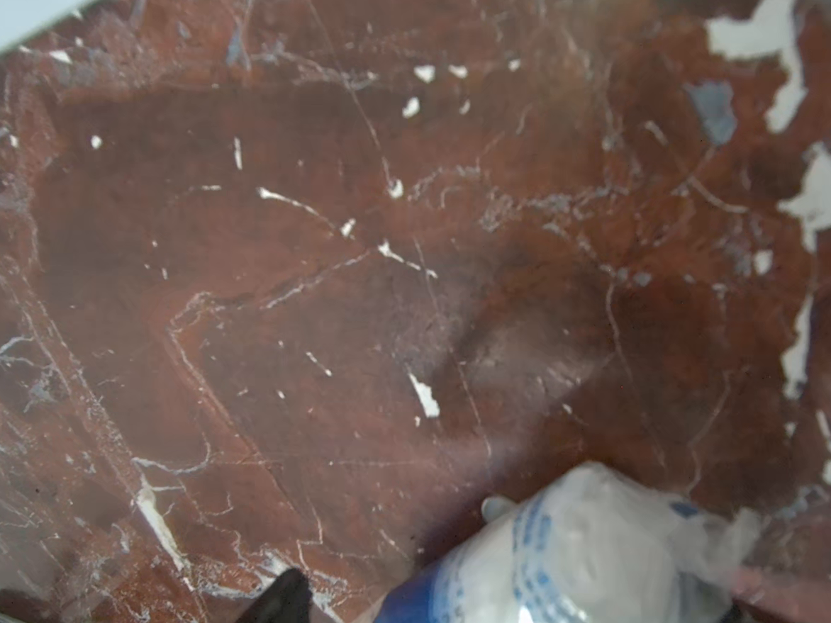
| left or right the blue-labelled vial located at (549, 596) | right |
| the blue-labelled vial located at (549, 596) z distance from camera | 77 millimeters |
